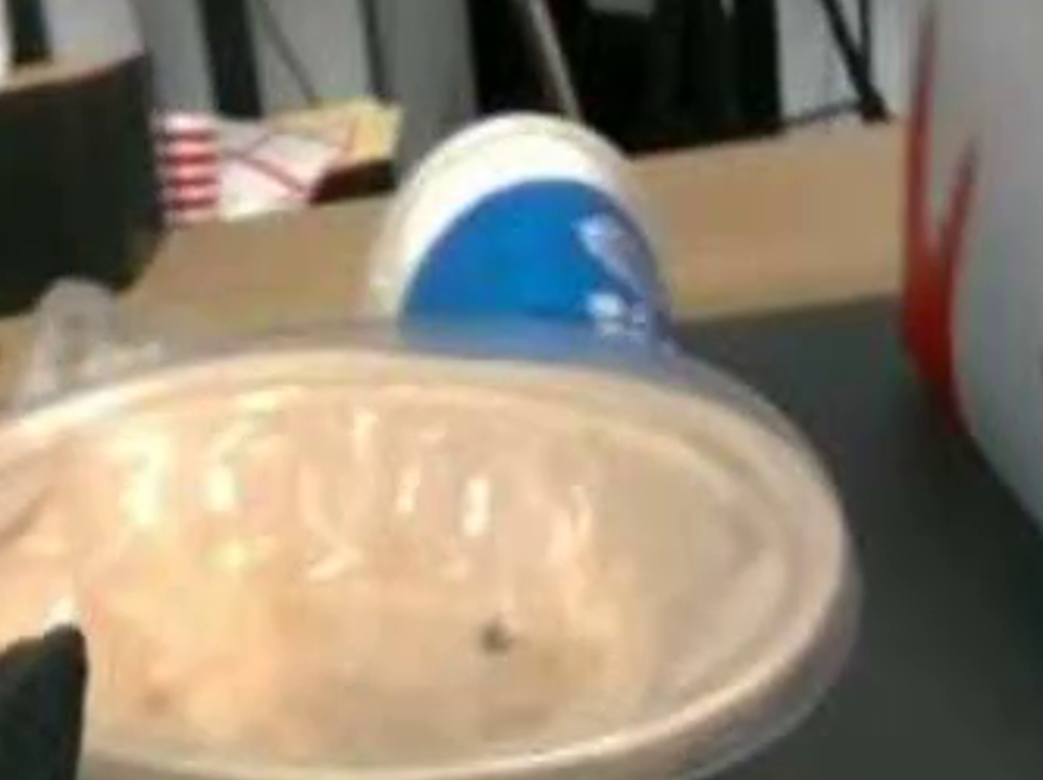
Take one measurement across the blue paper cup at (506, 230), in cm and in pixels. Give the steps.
True size ≈ 7.3 cm
Endpoints: (385, 225), (645, 236)
Apparent size = √((645 − 385)² + (236 − 225)²) = 260 px
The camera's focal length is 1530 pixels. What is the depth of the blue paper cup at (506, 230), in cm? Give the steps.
Distance = focal length × true size ÷ apparent size = 1530 × 7.3 ÷ 260 = 43.0 cm
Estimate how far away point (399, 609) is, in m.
0.34
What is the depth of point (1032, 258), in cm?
34.1
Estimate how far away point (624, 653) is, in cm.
29.9
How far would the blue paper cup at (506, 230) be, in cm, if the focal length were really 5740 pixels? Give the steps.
Distance = focal length × true size ÷ apparent size = 5740 × 7.3 ÷ 260 = 161.2 cm
